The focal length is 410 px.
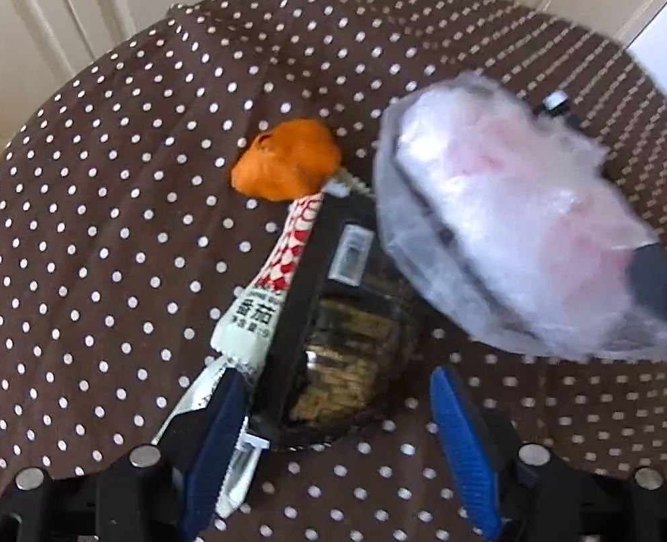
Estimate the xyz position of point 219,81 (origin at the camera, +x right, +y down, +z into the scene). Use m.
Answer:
(-0.050, -0.083, 0.162)

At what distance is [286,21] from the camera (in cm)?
18.0

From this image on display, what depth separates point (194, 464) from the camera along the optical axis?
0.07 m

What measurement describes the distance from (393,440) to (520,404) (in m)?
0.05

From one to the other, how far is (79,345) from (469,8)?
0.874 ft

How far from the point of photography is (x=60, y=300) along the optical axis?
13.7 cm

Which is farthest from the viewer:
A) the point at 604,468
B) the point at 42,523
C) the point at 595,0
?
the point at 595,0

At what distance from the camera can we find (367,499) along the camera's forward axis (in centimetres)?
12.9

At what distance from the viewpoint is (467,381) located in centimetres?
14.3

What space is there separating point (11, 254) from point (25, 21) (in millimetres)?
667

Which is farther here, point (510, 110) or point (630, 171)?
point (630, 171)

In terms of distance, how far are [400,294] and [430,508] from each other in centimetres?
8.0

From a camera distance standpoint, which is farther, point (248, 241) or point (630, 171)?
point (630, 171)

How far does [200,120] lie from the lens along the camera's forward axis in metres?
0.16

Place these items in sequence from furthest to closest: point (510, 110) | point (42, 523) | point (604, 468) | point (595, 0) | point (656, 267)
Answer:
point (595, 0) → point (604, 468) → point (510, 110) → point (656, 267) → point (42, 523)

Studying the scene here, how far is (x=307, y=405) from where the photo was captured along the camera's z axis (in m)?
0.12

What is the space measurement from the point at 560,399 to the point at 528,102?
0.14m

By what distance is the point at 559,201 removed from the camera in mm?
106

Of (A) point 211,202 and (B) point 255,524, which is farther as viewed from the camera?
(A) point 211,202

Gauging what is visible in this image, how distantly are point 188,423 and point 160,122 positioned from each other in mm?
132

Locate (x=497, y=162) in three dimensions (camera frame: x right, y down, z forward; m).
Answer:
(0.047, -0.031, 0.108)

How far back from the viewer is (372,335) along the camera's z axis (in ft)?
0.41

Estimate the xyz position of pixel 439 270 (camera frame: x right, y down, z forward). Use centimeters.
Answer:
(3.0, 0.0, 11.6)
